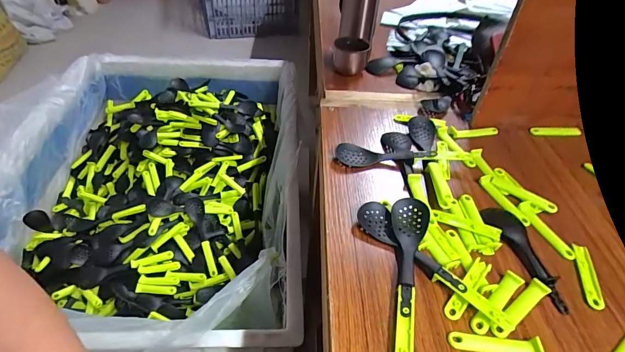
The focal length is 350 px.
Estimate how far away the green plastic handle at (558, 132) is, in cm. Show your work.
Endpoints: (529, 131), (581, 132)
True size ≈ 8.1 cm
Size in the image = sqrt((581 - 529)^2 + (132 - 131)^2) = 52 px
Depth = focal length * true size / size in the image = 350 * 8.1 / 52 = 54.5 cm
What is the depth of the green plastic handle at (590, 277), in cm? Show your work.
Endpoints: (578, 245), (597, 310)
True size ≈ 7.0 cm
Size in the image = sqrt((597 - 578)^2 + (310 - 245)^2) = 68 px
Depth = focal length * true size / size in the image = 350 * 7.0 / 68 = 36.0 cm
